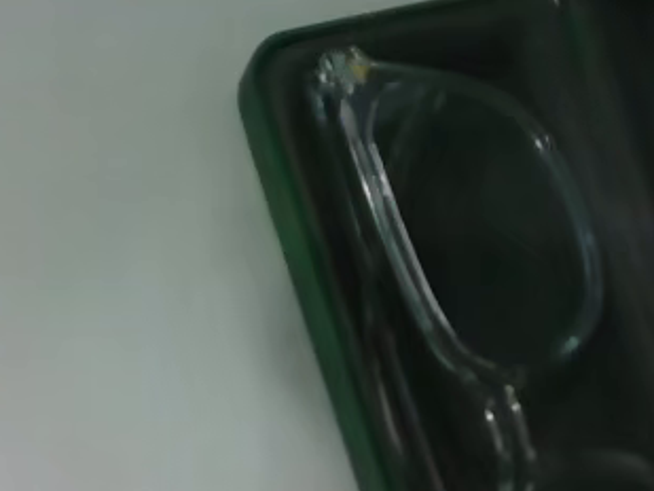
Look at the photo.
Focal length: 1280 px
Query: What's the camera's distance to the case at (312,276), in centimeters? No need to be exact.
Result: About 23 centimeters.
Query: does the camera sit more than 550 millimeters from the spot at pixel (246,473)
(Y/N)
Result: N.
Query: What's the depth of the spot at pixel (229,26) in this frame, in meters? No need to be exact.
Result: About 0.26 meters.
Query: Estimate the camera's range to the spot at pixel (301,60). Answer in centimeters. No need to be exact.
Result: About 24 centimeters.
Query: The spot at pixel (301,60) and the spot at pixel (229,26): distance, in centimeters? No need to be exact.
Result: About 3 centimeters.
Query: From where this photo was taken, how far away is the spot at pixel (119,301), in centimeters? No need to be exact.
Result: About 24 centimeters.
